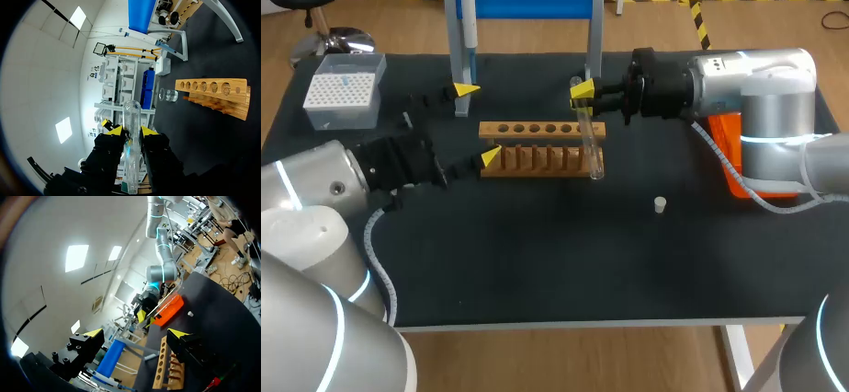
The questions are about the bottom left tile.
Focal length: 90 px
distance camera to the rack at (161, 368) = 9.0 in
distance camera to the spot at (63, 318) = 79.6 in
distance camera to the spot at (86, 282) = 96.7 in
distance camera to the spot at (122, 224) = 79.0 in
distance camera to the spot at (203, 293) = 14.2 in
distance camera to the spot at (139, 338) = 122.5 in
